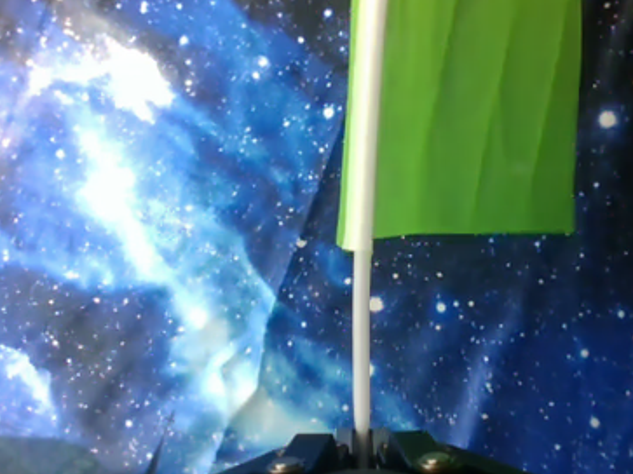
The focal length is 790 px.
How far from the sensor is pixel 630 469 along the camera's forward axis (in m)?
0.42

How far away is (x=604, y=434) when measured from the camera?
424 mm

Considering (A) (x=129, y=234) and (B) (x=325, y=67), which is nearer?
(B) (x=325, y=67)

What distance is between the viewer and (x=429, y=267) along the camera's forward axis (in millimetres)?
448

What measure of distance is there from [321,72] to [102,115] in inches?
5.57

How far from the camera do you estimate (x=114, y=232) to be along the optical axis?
0.50 metres

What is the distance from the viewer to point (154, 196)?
49.0 centimetres

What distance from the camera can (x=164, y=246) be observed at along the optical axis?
48.9 cm

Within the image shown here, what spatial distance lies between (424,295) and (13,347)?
0.26 meters

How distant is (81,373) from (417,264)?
222 mm

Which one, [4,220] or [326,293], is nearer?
[326,293]

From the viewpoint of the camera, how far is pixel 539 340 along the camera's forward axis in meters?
0.43

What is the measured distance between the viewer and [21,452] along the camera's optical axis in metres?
0.52

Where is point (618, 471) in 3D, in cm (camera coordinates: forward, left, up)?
(42.2, -16.4, -12.8)

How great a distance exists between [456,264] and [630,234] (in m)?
0.10

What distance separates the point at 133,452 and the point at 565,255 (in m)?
0.28

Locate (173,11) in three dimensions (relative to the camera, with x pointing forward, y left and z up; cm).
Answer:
(48.6, 8.6, 13.7)

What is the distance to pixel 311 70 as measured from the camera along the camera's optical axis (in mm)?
464

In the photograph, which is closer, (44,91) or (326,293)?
(326,293)

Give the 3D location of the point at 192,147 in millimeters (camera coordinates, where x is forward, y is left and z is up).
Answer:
(484, 75, 54)

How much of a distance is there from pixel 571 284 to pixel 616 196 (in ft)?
0.18
